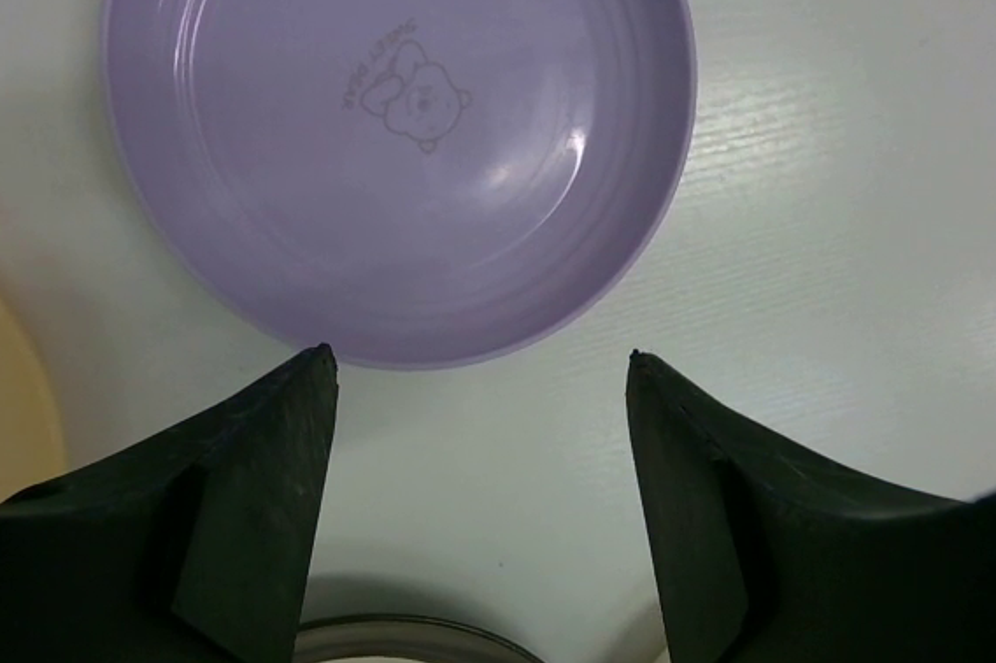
If the pale orange plate at pixel (6, 430) slid sideways at a constant speed, which way, right or left, would get it out of the photo sooner?

left

In photo terms, if a rope tied to the pale orange plate at pixel (6, 430) is pulled leftwards, does the pale orange plate at pixel (6, 430) move toward the centre or away from the centre?

away from the centre

